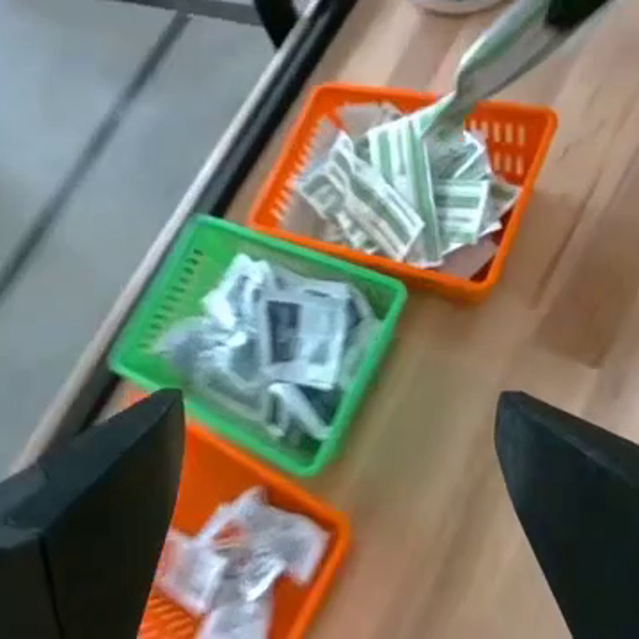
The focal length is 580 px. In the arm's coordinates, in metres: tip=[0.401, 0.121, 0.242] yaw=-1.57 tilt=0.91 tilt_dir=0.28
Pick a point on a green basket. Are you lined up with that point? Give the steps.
Green basket: at (160, 320)
Spot straight below the gripper: (466, 562)
Gap right in the image ≈ -0.162 m
Gap up in the image ≈ 0.142 m
Image right, in the arm's axes = (cos(yaw), sin(yaw)) = (cos(-1.57), sin(-1.57)) = (0.001, -1.000)
Image up, in the arm's axes = (-sin(yaw), cos(yaw)) = (1.000, 0.001)
Move = gap right · image right + gap up · image up = -0.162 · (0.001, -1.000) + 0.142 · (1.000, 0.001) = (0.142, 0.162) m
New position = tip + move = (0.401, 0.121) + (0.142, 0.162) = (0.543, 0.283) m
Distance to move = √(0.142² + 0.162²) = 0.215 m
Lined up (within 0.02 m)? 0.215 ≥ 0.02, so no
